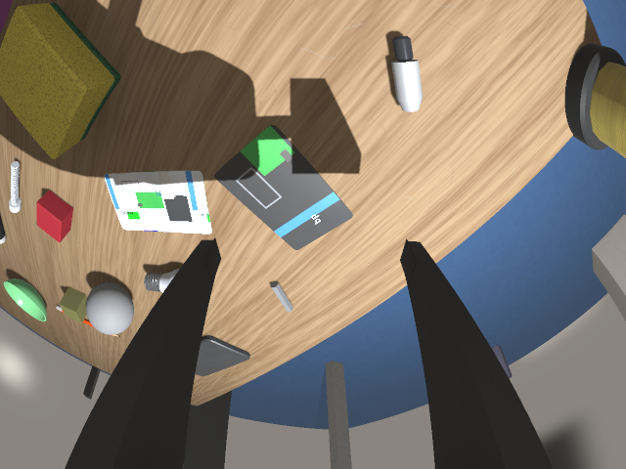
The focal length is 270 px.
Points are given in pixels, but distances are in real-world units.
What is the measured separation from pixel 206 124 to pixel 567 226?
2.050 m

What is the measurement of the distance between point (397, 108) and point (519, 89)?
0.094 meters

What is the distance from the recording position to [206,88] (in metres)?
0.129

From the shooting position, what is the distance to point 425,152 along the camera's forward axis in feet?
0.520

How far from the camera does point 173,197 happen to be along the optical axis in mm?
174

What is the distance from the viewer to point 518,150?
153mm

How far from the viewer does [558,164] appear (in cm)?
94.2

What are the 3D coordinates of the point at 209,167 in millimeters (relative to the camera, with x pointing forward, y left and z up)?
(162, 67, 43)

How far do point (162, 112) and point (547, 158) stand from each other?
285mm

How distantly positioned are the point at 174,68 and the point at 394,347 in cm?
225.3

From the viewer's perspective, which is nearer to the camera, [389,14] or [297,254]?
[389,14]

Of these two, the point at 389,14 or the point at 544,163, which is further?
the point at 544,163

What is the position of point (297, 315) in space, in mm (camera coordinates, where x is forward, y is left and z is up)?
(269, 16, -83)

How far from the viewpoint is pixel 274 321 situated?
10.91 inches

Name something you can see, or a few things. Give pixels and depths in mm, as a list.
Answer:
- ball (110, 308): 202 mm
- block (54, 216): 153 mm
- bolt (15, 190): 142 mm
- card (283, 190): 174 mm
- plug (406, 75): 115 mm
- sponge (67, 85): 83 mm

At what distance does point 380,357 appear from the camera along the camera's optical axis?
2099mm

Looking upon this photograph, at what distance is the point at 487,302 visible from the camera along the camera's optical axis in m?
1.664
